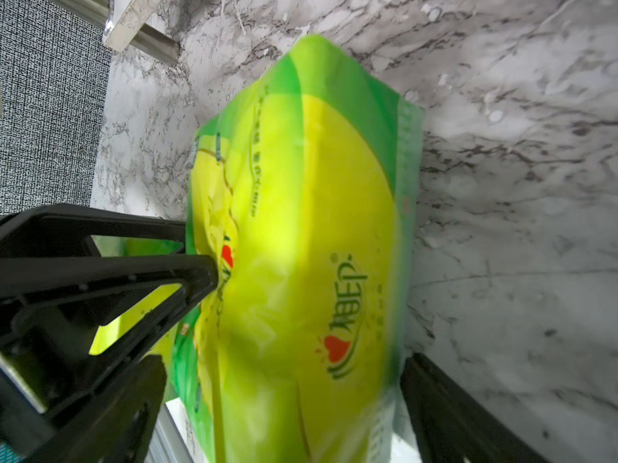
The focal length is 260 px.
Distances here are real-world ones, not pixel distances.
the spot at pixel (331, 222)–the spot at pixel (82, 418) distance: 82 mm
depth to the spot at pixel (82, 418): 62 mm
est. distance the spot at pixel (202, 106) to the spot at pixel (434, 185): 224 mm
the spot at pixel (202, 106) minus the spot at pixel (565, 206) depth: 149 mm
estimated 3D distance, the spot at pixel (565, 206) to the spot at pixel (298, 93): 94 mm
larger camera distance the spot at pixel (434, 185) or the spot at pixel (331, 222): the spot at pixel (434, 185)
